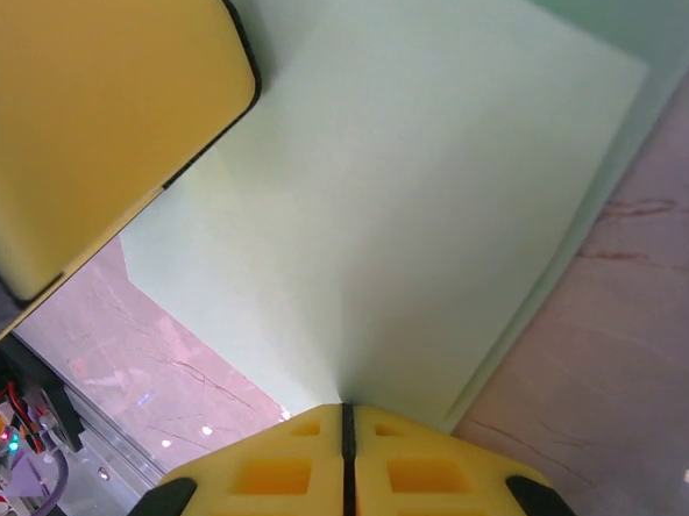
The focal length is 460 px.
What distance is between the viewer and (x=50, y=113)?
0.04 metres

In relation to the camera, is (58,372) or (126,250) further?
(58,372)

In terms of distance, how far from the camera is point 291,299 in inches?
3.49

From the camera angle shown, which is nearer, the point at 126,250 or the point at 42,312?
the point at 126,250

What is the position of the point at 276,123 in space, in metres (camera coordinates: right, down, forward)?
(-0.010, -0.021, 0.070)

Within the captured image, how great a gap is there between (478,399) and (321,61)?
0.178 ft

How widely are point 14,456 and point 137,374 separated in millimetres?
281

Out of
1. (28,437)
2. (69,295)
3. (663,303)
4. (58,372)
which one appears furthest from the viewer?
(28,437)

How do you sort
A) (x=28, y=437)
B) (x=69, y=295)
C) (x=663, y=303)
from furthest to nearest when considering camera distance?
(x=28, y=437), (x=69, y=295), (x=663, y=303)

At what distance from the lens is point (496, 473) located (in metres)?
0.06

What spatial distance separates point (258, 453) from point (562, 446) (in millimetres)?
44

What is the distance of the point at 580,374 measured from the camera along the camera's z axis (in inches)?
2.28

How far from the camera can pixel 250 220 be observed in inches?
3.34

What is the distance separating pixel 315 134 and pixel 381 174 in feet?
0.04

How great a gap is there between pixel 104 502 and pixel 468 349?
1.368ft

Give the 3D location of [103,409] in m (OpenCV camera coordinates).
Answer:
(-0.127, 0.080, 0.238)

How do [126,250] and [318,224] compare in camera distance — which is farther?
[126,250]

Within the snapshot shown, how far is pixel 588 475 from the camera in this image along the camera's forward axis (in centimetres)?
6.4

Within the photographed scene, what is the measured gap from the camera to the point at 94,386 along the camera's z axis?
0.23 meters

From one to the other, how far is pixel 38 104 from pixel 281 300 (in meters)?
0.06

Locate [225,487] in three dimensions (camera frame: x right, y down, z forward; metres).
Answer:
(-0.016, 0.031, 0.061)

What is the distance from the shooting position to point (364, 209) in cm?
6.7

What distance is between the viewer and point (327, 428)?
0.08 m
